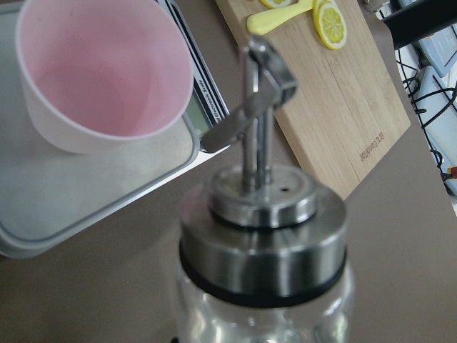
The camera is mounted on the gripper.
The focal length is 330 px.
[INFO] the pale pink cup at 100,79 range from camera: 0.213 m
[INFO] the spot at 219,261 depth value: 0.160 m
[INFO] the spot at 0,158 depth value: 0.187 m
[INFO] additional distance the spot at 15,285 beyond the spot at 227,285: 0.051 m
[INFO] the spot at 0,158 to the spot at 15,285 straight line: 0.087 m
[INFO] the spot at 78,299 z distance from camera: 0.233 m
